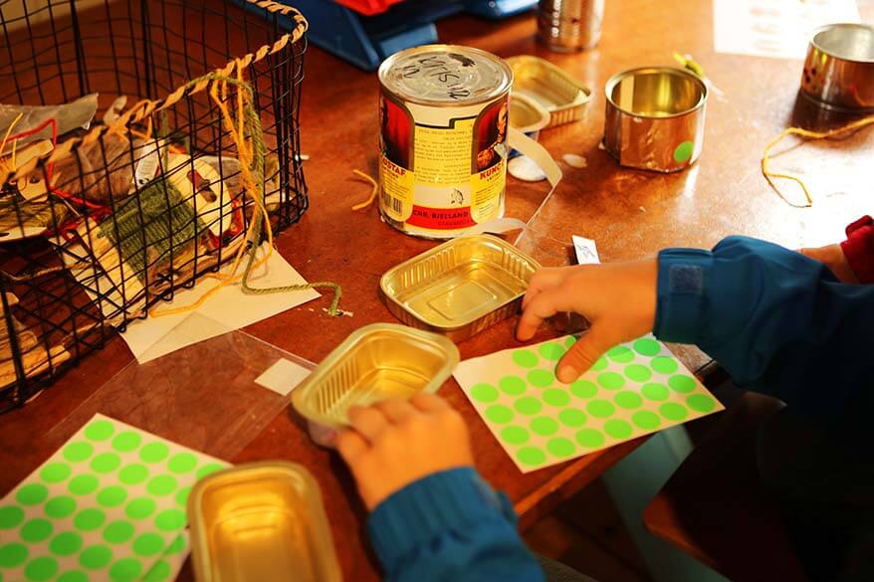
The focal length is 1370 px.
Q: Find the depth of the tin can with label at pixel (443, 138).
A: Approx. 0.832 meters
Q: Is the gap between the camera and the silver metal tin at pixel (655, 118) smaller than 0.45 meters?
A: No
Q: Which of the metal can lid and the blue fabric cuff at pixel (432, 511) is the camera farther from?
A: The metal can lid
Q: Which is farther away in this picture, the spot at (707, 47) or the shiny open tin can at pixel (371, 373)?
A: The spot at (707, 47)
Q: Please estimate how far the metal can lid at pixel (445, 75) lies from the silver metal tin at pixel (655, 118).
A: Approx. 0.169 meters
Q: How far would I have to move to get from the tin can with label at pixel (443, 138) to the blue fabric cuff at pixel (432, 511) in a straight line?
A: Approx. 0.252 meters
